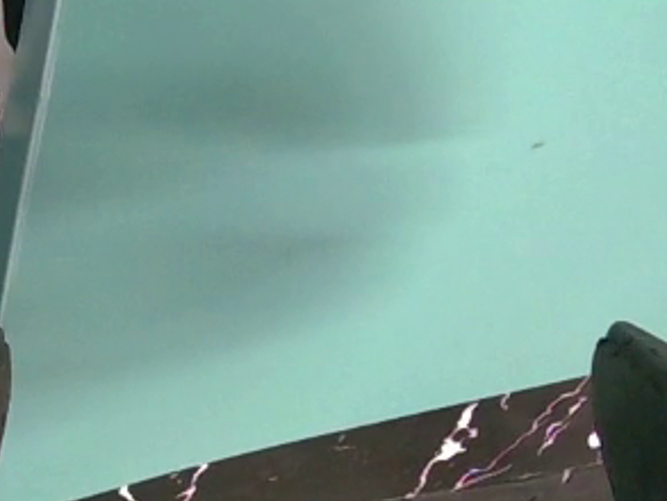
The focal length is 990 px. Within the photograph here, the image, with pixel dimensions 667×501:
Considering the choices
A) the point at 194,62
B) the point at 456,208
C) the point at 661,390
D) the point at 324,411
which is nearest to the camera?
the point at 661,390

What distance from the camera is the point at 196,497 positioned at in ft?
0.832

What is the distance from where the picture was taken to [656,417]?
0.122 m

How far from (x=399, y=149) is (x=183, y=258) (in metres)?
0.042

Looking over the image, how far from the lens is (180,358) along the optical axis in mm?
192

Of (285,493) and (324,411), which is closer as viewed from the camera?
(324,411)

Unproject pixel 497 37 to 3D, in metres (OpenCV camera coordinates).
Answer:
(0.027, -0.035, 0.163)

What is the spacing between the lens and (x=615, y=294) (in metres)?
0.255

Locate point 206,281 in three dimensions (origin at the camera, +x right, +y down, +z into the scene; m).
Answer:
(-0.023, 0.005, 0.177)

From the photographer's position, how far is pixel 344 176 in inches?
6.77

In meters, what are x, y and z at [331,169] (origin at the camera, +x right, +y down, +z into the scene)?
(0.000, -0.014, 0.169)

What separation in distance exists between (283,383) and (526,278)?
0.198 ft

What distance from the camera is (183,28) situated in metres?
0.137

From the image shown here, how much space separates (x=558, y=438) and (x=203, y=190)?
0.193 meters

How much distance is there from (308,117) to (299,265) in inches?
1.44

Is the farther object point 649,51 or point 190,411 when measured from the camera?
point 190,411

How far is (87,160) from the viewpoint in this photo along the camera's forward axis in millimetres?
148

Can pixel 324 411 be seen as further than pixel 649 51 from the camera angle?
Yes

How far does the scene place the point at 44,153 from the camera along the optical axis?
14.6 centimetres

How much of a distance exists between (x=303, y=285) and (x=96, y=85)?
6.5cm

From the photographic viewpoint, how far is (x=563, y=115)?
0.609ft

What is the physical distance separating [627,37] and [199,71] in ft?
0.267

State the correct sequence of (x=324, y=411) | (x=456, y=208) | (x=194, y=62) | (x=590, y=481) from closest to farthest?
(x=194, y=62) < (x=456, y=208) < (x=324, y=411) < (x=590, y=481)
